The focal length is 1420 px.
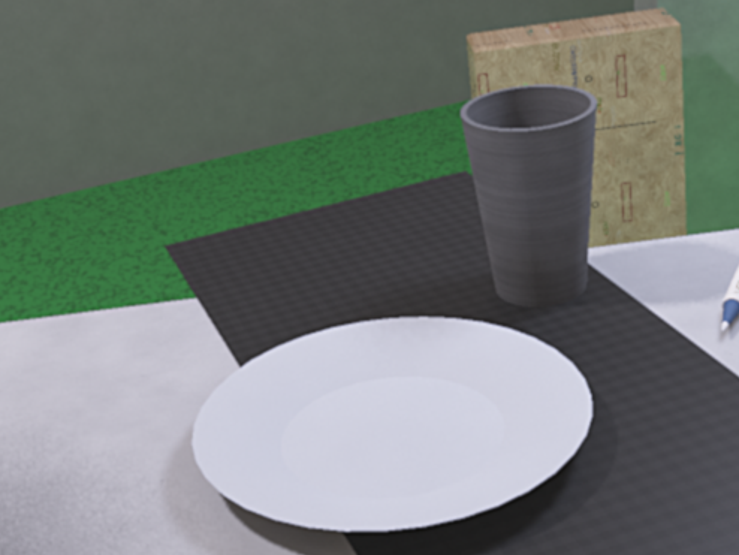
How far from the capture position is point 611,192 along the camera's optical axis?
6.726ft

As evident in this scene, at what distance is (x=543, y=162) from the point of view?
73.6cm

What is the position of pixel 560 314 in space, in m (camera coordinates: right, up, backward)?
(0.102, -0.020, -0.771)

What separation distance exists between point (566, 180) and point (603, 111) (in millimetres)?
1284

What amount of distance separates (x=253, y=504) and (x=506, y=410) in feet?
0.45

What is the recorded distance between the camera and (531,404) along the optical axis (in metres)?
0.67

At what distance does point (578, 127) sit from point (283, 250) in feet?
0.75

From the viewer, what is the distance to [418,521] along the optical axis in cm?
59.0

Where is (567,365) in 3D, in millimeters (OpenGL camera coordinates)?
(94, -42, -689)

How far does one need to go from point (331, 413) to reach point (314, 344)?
0.05 metres

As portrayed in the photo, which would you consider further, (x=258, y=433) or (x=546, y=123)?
(x=546, y=123)

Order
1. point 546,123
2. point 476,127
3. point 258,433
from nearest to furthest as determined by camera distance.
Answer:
point 258,433 → point 476,127 → point 546,123

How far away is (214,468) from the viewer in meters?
0.64

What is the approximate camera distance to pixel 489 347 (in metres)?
0.72

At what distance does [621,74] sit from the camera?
197.5 cm

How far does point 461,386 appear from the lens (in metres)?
0.71

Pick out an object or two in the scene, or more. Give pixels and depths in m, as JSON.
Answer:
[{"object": "plate", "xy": [392, 424], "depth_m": 0.682}, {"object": "cup", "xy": [534, 187], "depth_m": 0.744}]

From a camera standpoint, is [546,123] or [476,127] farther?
[546,123]
